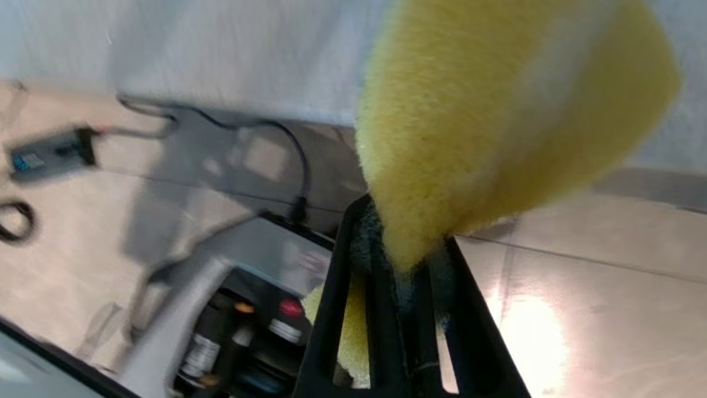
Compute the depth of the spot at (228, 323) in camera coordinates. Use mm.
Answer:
1090mm.
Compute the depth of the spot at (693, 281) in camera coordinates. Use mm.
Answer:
1102mm.
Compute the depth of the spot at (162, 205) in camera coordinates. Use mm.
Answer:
1380mm.
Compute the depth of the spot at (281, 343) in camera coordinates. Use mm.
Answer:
1051mm.
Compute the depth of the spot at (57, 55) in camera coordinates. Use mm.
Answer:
367mm.
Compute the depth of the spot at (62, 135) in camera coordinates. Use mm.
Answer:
1404mm.
